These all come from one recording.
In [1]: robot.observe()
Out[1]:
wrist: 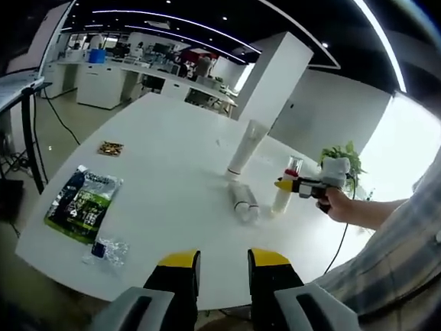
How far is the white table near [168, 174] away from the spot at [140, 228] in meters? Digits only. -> 0.17
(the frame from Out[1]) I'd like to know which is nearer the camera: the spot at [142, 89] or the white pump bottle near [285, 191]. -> white pump bottle near [285, 191]
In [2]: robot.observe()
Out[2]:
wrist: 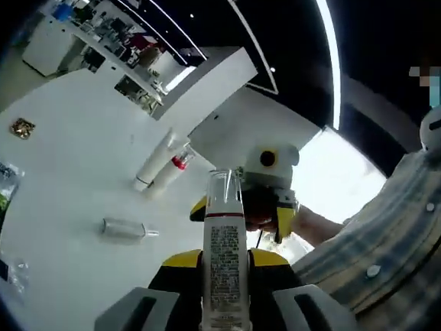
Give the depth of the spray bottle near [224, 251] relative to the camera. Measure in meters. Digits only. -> 0.09
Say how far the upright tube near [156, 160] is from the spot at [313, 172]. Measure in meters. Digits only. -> 2.57
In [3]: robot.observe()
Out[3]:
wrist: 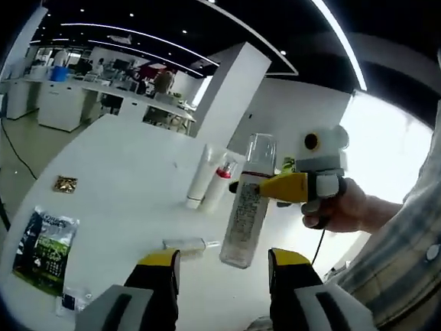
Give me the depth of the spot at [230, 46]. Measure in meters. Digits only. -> 3.04
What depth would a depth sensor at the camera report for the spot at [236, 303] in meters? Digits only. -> 0.21
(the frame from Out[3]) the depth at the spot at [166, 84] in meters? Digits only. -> 3.46
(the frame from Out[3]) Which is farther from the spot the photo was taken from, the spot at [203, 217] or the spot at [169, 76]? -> spot at [169, 76]
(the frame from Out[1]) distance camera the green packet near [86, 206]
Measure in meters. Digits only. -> 0.20
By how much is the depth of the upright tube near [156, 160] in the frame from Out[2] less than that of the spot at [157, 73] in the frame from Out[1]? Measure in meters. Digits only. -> 1.90
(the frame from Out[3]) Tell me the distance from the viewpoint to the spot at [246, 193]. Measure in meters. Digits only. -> 0.13
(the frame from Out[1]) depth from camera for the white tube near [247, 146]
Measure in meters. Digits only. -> 0.42
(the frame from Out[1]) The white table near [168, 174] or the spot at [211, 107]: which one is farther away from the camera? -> spot at [211, 107]
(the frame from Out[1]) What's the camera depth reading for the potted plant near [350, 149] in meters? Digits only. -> 0.90
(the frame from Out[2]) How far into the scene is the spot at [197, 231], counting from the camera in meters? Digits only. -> 0.46
